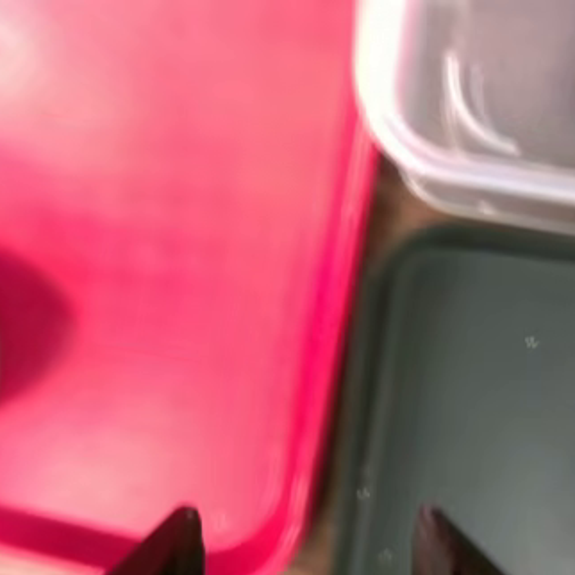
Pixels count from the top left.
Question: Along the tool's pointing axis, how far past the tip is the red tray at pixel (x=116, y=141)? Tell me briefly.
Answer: Around 166 mm to go.

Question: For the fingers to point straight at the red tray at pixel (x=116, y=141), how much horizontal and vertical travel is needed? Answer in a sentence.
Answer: Move 77 mm left and 40 mm up to align with the red tray at pixel (x=116, y=141).

